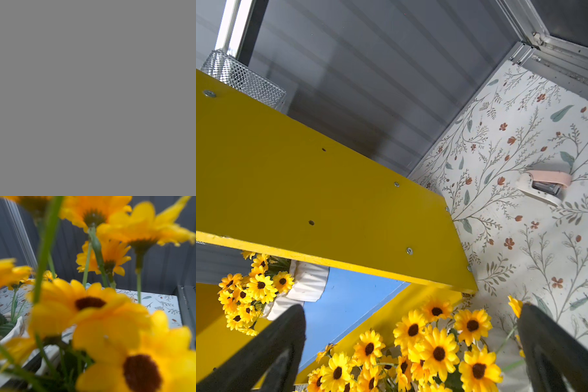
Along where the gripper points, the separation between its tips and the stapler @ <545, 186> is 8.5 inches.
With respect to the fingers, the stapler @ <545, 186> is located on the right.
